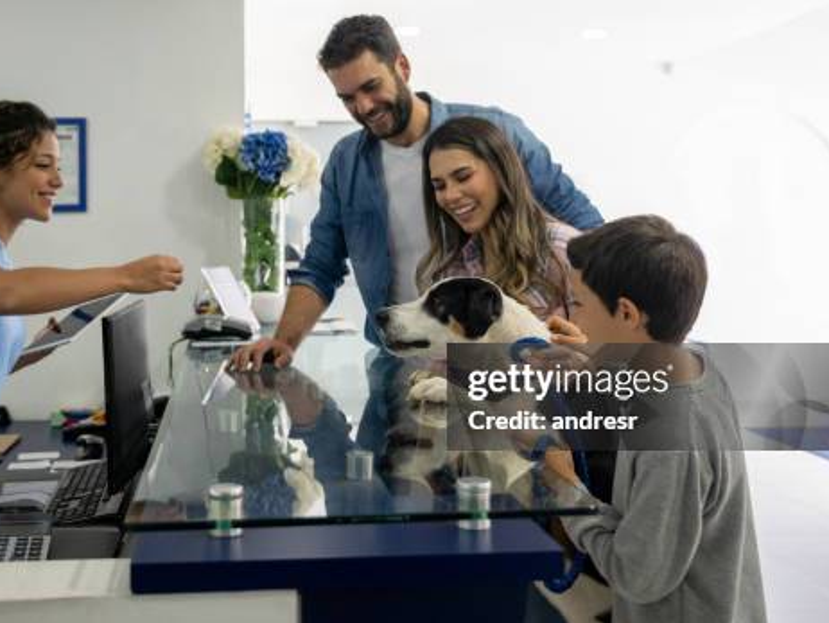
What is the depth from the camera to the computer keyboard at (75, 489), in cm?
189.3
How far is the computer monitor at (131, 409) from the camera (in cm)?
174.9
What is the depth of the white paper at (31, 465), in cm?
239.8
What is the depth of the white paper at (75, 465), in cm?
238.9
